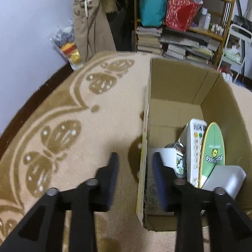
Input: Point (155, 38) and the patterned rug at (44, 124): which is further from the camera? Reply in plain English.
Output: Point (155, 38) is further.
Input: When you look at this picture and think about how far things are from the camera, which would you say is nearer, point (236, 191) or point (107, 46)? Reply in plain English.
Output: Point (236, 191) is closest.
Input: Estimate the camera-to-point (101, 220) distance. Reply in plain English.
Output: 17.8 centimeters or so.
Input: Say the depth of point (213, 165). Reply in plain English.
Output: Depth: 16.7 centimeters.
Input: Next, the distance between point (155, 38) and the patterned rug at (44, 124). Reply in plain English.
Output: It's about 94.9 centimeters.
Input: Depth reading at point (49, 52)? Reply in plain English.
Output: I'd say 86.6 centimeters.
